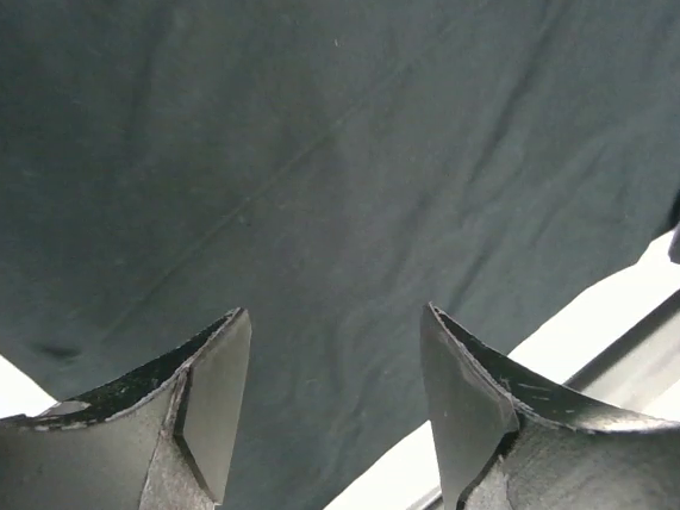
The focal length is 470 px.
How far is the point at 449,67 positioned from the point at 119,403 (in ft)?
0.63

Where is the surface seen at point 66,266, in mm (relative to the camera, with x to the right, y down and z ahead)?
(-100, 4, 169)

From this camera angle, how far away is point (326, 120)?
19.3 cm

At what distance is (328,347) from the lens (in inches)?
9.63

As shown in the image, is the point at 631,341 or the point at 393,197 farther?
the point at 631,341

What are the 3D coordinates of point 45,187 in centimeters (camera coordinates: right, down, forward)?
(-9.9, -2.3, 15.6)

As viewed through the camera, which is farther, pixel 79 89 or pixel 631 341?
pixel 631 341

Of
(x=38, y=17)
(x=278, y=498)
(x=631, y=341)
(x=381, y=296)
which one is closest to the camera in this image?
(x=38, y=17)

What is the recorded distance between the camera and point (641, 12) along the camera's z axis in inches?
9.79

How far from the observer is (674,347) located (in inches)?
17.54

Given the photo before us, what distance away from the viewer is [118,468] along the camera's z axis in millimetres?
60

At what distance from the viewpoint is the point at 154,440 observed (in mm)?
71

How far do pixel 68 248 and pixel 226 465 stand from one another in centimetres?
10.1

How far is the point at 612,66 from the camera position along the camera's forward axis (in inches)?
10.06

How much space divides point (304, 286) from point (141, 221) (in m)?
0.08

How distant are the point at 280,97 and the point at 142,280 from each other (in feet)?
0.30

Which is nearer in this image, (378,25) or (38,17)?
(38,17)

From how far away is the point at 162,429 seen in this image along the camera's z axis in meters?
0.07

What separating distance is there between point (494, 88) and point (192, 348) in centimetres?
19.1

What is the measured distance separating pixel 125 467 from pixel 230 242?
0.456ft

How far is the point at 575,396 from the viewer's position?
0.265ft

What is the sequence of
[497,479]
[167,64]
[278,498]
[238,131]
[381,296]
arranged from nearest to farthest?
[497,479] → [167,64] → [238,131] → [381,296] → [278,498]

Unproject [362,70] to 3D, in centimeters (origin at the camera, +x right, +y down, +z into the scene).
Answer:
(0.9, -7.5, 19.1)
